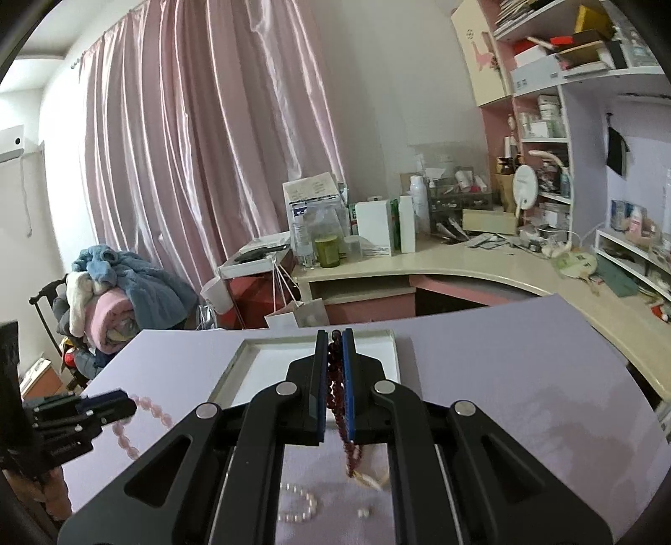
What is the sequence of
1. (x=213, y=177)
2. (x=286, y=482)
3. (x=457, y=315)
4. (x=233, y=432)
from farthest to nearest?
(x=213, y=177) → (x=457, y=315) → (x=286, y=482) → (x=233, y=432)

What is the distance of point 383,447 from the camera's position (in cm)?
26.7

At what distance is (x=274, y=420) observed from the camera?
6.0cm

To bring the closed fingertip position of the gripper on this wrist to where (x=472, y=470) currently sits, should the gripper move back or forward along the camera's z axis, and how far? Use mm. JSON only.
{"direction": "back", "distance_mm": 90}

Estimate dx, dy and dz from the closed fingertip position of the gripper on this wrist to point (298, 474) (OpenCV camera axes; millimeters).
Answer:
(-46, 214, 117)

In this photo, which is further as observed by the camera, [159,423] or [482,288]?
[482,288]

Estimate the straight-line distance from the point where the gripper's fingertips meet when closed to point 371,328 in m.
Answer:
0.399

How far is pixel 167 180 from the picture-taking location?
105.8cm

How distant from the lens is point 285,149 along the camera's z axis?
1068 mm

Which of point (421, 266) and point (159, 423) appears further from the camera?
point (421, 266)

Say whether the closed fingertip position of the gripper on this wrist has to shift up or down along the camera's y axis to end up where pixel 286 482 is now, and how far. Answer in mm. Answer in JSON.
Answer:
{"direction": "down", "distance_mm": 221}

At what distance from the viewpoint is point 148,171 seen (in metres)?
1.038

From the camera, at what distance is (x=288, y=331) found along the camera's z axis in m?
0.558

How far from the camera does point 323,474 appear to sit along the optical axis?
0.799 feet

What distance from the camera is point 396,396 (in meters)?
0.069

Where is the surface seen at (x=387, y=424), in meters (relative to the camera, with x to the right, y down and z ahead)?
(0.015, 0.043, 0.063)

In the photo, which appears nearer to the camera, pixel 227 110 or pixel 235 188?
pixel 227 110

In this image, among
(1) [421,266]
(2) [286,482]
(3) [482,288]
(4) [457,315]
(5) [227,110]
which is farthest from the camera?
(5) [227,110]

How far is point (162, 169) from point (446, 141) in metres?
1.390

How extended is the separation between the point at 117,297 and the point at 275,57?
1289mm

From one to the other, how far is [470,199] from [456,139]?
306mm

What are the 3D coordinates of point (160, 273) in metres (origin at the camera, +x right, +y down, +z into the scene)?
(-0.924, 0.003, 1.147)

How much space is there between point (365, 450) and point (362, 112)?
3.860 ft

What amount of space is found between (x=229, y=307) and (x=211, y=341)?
0.963 ft

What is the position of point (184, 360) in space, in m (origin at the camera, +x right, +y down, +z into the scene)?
(-0.347, 0.203, 0.500)

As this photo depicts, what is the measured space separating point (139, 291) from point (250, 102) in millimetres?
996

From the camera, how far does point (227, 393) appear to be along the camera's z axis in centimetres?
39.0
